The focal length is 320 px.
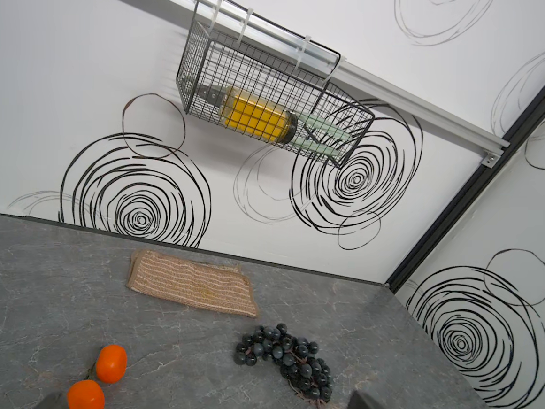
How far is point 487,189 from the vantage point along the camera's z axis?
2.988ft

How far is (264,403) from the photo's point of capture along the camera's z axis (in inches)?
17.81

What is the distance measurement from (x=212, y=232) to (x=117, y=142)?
0.284 metres

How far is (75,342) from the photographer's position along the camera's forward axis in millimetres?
372

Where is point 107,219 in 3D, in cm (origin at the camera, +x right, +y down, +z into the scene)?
(-35.1, 3.0, 61.2)

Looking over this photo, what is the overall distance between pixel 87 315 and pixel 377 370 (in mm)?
544

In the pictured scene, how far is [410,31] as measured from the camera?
66.1 cm

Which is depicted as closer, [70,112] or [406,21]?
[70,112]

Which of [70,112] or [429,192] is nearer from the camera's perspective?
[70,112]

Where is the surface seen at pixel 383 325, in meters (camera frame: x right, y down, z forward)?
(0.250, 0.270, 0.793)

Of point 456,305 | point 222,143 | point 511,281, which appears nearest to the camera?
point 222,143

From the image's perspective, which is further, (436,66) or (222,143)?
(436,66)

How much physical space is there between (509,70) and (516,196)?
0.262 meters

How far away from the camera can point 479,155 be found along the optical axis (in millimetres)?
891

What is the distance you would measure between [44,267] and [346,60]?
0.610 m

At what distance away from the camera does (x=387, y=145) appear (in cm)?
78.6

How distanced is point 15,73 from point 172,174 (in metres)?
0.309

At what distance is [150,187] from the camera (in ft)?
2.047

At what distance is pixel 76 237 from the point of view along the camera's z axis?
52.8cm

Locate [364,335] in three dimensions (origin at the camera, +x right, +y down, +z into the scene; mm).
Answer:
(190, 268, 724)

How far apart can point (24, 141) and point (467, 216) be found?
103.4 centimetres

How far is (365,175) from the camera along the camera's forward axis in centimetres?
80.8

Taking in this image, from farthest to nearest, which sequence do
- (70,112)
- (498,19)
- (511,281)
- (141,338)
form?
(511,281) > (498,19) > (70,112) > (141,338)
